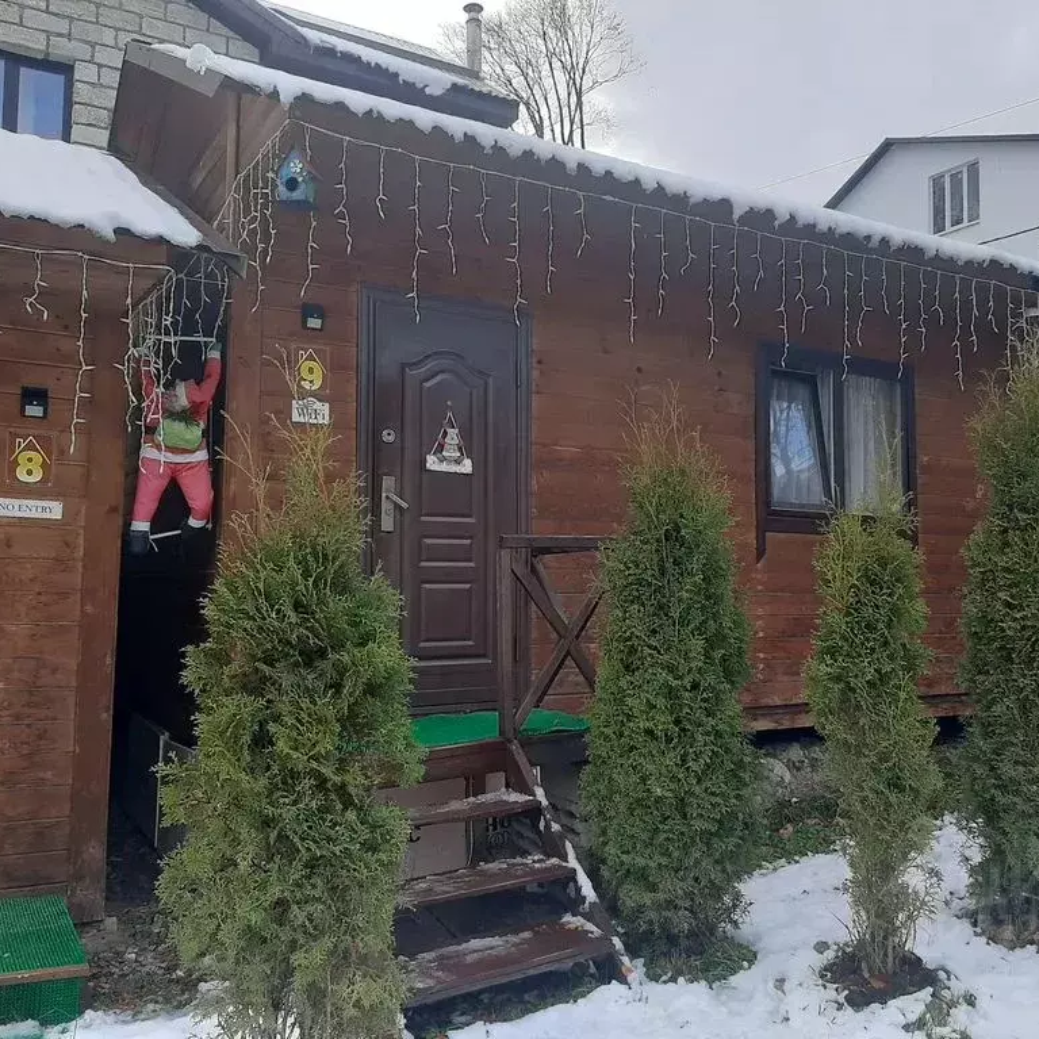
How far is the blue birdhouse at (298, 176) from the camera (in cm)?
425.4
